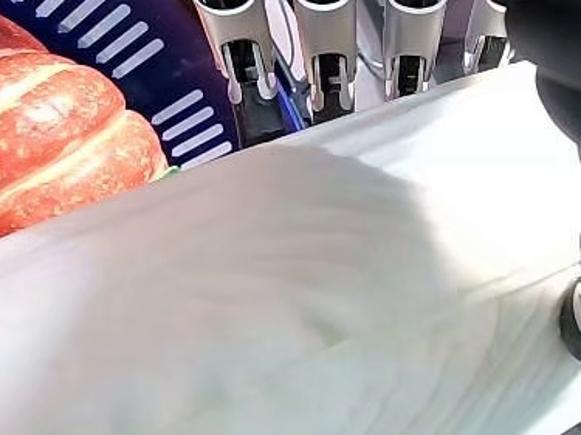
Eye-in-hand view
If I'm looking through this camera, how far away is the spot at pixel [180, 387]? 105 mm
The spot at pixel [225, 6] is how far from the camera? 121 mm
I need to know: is the spot at pixel [51, 316] nearer the camera than the spot at pixel [340, 98] is? Return a boolean. true
Calculate the distance from the spot at pixel [389, 428] to the spot at pixel [188, 333]. 47 mm
